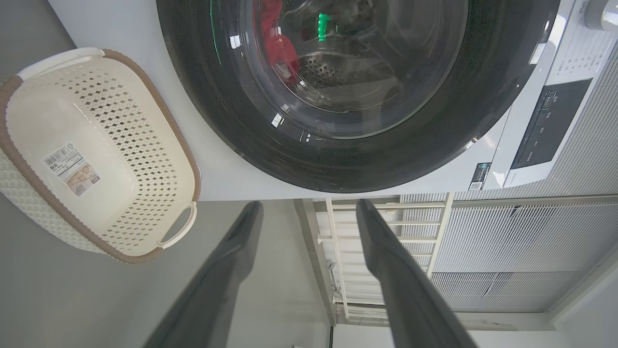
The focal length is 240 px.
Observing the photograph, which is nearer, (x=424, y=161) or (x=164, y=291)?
(x=424, y=161)

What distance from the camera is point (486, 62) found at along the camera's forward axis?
30.0cm

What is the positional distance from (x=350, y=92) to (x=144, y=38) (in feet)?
1.15

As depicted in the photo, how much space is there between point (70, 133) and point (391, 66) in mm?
556

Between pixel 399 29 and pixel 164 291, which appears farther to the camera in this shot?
pixel 164 291

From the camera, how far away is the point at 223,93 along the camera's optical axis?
0.36 m

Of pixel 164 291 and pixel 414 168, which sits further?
pixel 164 291

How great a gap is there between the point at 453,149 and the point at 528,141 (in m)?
0.15

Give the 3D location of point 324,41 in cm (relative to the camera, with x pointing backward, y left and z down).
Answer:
(-40.5, -2.5, -22.3)

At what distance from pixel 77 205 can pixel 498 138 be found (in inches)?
28.45

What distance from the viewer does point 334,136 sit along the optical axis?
411mm

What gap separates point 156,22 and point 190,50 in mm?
84

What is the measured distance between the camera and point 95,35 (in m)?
0.36

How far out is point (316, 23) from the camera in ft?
1.28

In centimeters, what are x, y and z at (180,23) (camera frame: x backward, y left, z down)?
(-30.6, 17.5, -19.7)

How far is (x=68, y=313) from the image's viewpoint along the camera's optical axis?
0.35 meters

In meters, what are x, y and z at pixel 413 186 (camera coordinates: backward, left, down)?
(-0.472, -0.207, 0.034)

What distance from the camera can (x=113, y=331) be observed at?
1.377 ft

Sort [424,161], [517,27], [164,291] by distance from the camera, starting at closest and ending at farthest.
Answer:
[517,27] → [424,161] → [164,291]

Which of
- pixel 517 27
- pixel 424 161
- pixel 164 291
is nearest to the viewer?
pixel 517 27

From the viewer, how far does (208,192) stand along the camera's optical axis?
21.87 inches

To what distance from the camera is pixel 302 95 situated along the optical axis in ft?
1.45

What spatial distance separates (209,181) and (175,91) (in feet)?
0.69
